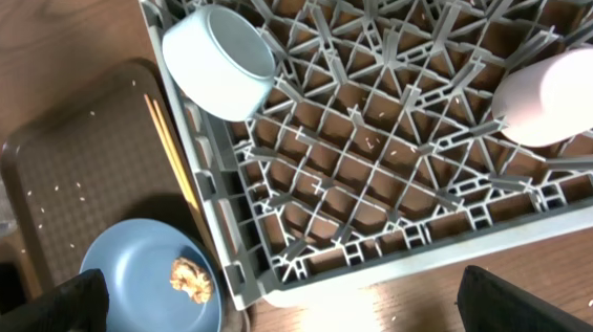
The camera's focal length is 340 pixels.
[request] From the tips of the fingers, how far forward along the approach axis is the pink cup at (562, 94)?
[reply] It's 6.9 inches.
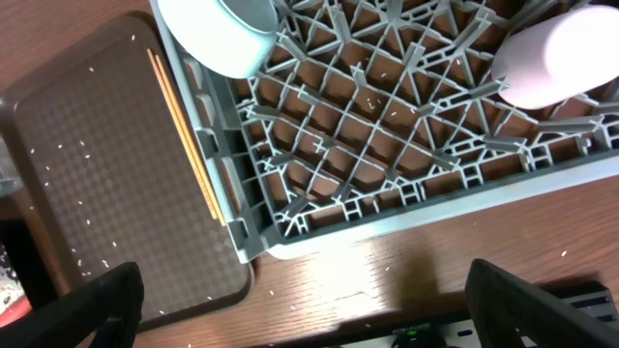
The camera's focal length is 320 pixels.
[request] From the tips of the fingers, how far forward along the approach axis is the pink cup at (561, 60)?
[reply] It's 6.6 inches.
